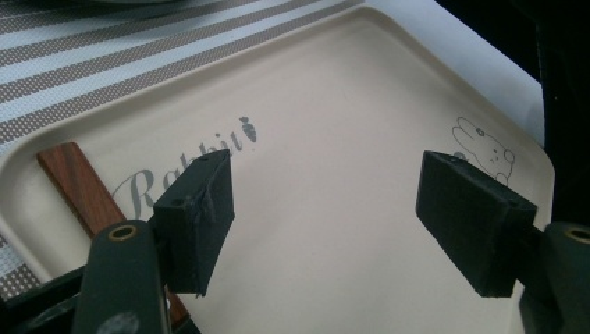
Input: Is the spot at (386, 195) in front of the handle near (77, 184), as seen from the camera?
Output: no
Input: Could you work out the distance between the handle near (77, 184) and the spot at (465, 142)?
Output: approximately 0.307 m
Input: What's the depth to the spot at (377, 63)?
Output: approximately 0.306 m
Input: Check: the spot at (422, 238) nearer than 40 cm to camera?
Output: yes
